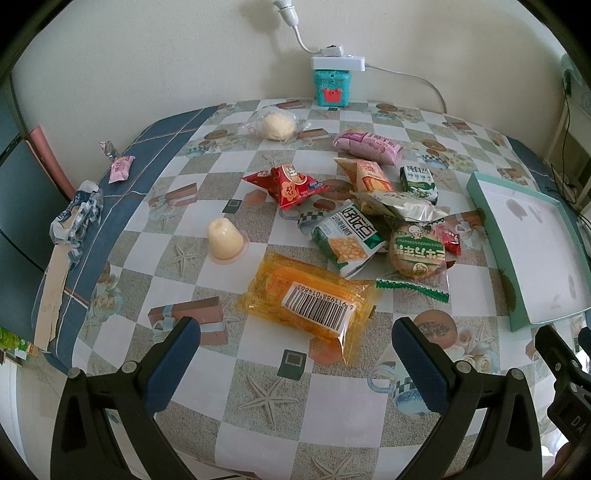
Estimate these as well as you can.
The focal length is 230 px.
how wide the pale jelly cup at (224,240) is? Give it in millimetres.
About 46 mm.
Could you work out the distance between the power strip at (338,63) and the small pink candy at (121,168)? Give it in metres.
About 0.518 m.
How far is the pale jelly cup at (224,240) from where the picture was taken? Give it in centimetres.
About 22.2 cm.
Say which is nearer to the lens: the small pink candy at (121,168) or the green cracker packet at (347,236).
The green cracker packet.
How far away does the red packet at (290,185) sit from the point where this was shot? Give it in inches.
About 9.1 in.
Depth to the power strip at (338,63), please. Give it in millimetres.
About 349 mm.
